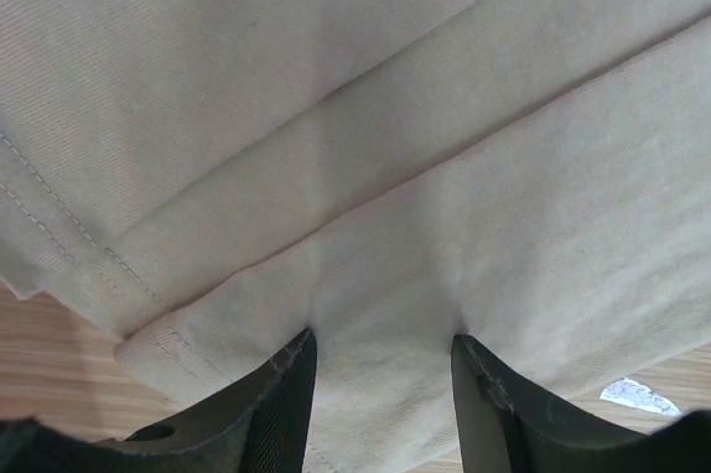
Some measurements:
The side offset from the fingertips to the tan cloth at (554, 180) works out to 4.4 cm right.
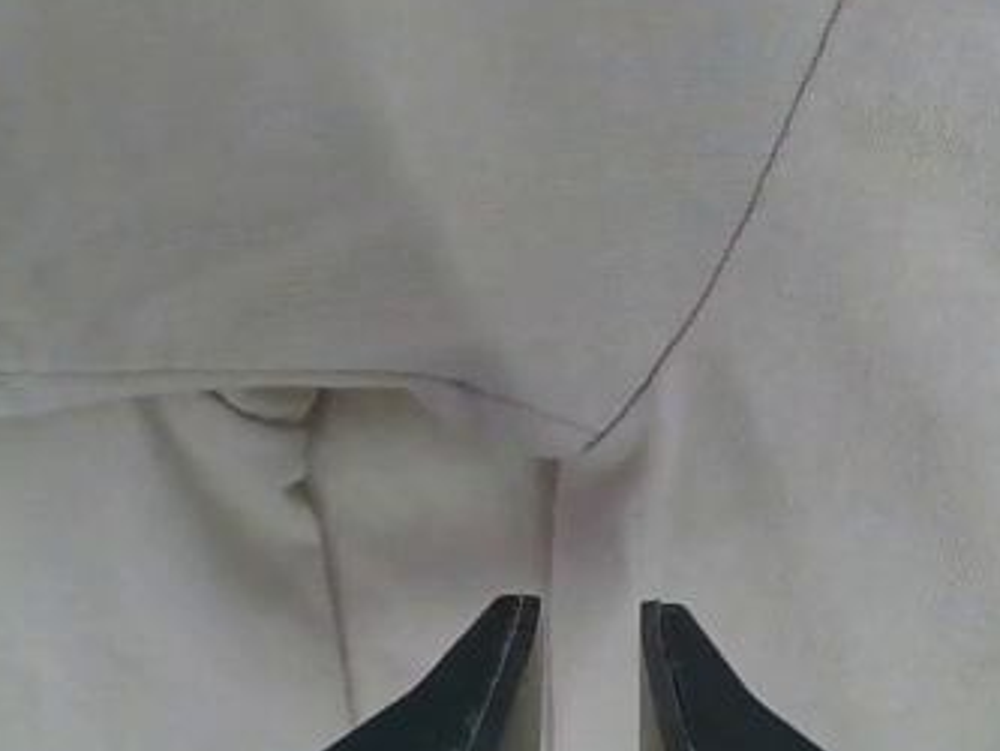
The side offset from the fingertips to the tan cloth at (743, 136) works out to 2.0 cm right.
